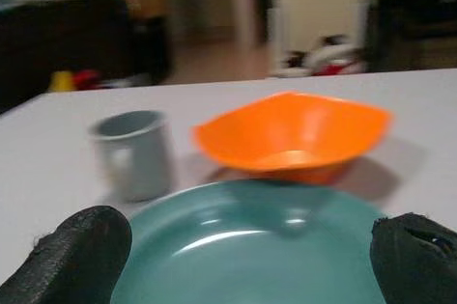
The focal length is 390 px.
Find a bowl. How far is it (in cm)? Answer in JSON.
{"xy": [300, 137], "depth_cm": 46.2}
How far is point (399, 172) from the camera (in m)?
0.411
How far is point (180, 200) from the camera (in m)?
0.344
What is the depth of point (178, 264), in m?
0.311
